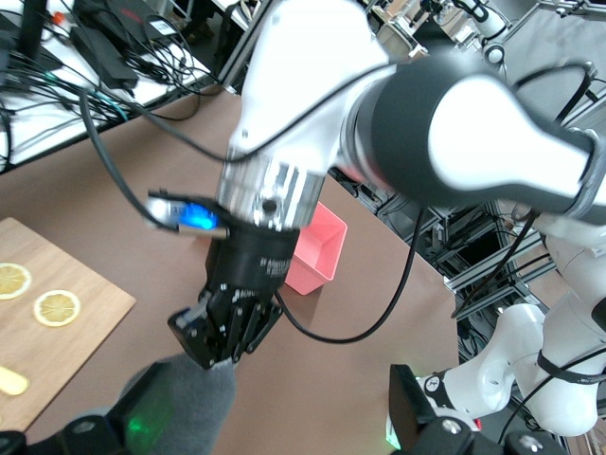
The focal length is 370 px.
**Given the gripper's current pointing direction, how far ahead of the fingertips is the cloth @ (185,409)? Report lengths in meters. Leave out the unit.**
0.162

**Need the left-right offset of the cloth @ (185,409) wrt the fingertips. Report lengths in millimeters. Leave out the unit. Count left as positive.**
+101

